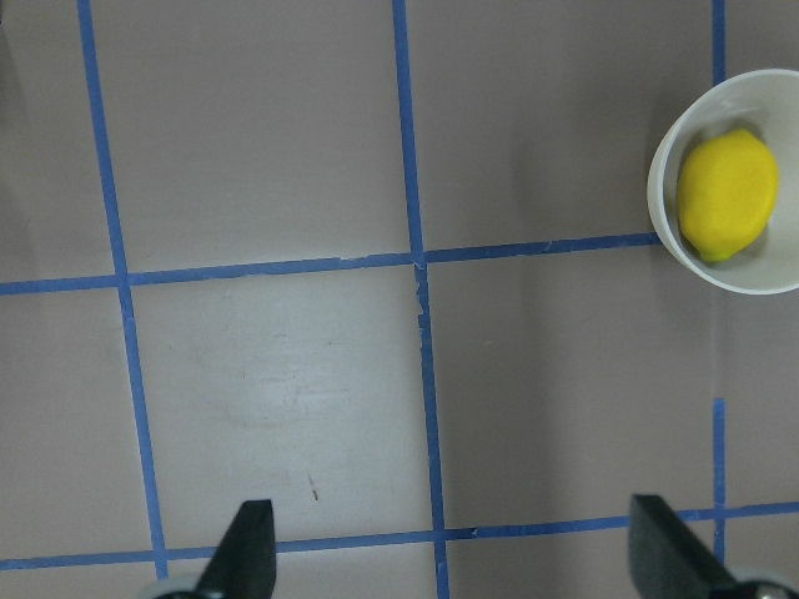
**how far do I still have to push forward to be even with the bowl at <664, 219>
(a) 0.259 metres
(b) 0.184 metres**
a

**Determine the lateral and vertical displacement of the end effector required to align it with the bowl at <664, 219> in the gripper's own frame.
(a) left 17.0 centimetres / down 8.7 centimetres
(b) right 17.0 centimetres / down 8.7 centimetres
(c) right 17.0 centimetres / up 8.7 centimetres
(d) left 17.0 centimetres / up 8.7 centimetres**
c

